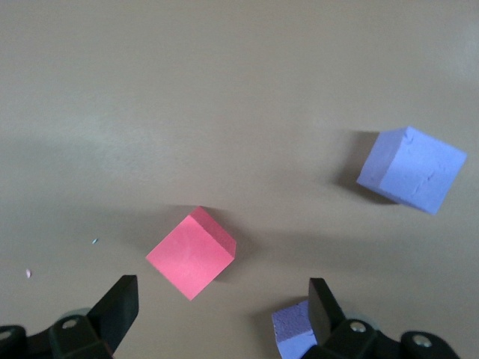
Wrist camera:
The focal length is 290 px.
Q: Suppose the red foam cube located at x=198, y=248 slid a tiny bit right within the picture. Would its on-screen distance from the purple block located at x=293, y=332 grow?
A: No
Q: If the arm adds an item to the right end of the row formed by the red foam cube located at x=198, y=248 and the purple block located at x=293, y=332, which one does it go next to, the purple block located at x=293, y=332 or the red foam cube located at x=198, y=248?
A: The purple block
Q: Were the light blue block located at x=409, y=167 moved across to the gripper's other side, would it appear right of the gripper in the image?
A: No
